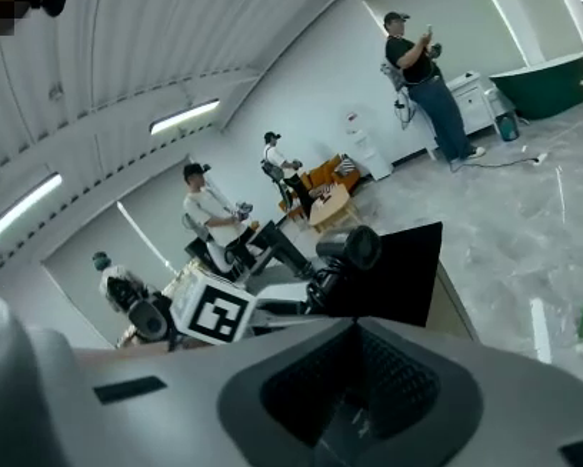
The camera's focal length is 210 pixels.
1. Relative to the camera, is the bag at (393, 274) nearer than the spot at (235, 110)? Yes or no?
Yes
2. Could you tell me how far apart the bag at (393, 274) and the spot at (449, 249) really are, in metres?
1.237
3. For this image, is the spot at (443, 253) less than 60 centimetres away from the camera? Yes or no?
No
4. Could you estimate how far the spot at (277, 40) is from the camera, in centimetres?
284.5
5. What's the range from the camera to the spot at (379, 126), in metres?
3.007
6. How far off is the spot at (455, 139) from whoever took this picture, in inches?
68.4
